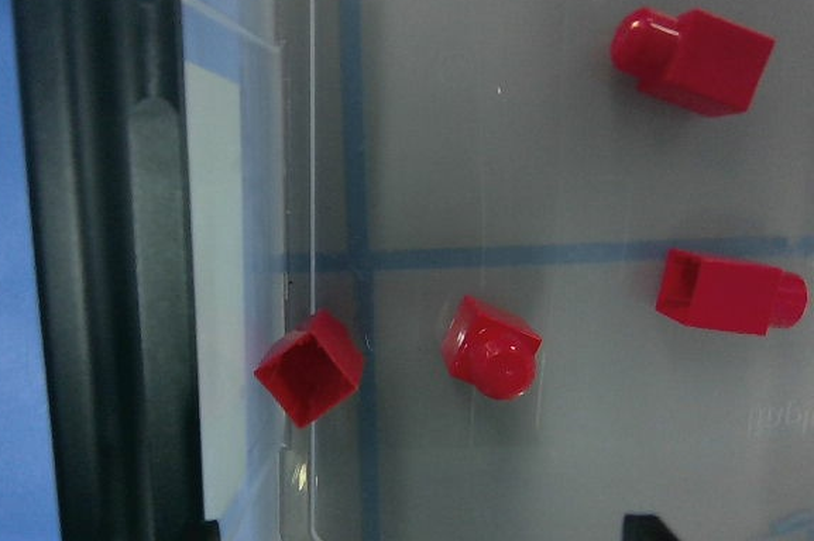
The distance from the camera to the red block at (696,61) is 0.26 metres.
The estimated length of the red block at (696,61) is 0.06 metres.
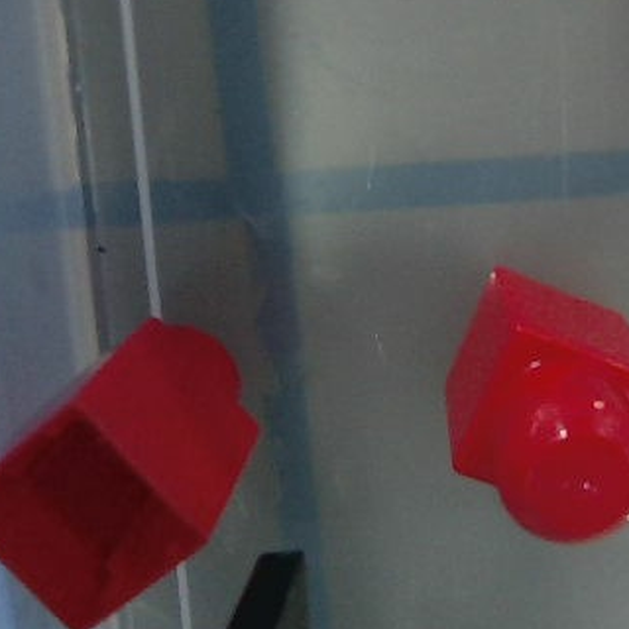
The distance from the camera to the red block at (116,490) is 0.16 metres.
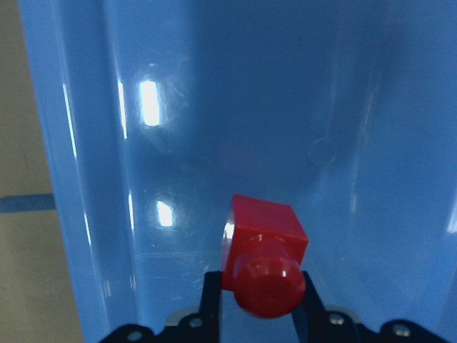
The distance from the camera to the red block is 0.15 metres.
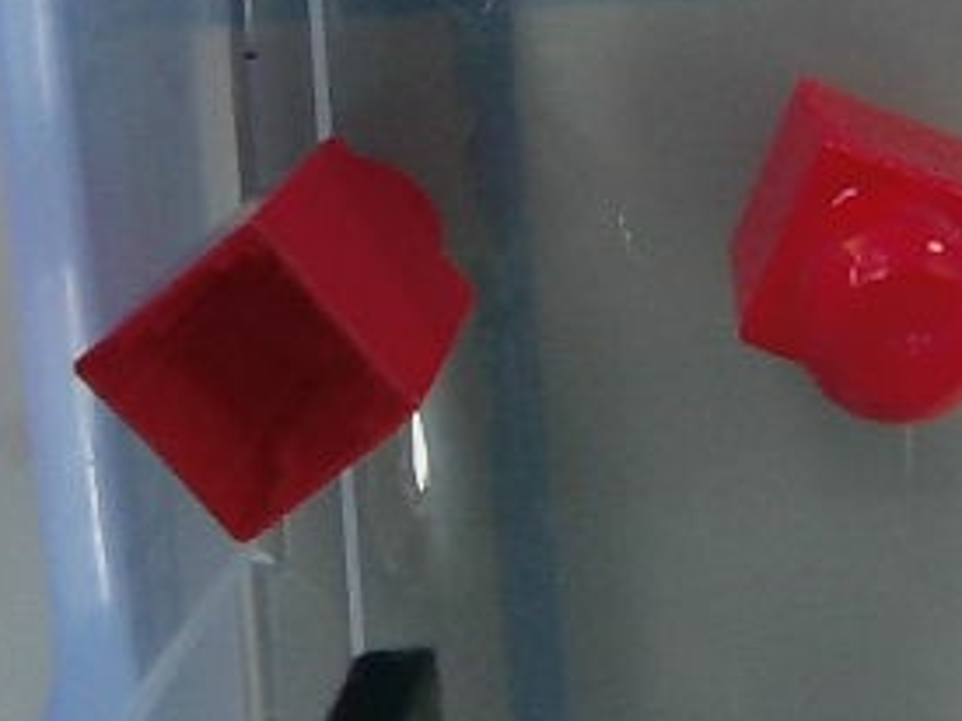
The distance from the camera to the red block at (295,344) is 0.20 metres.
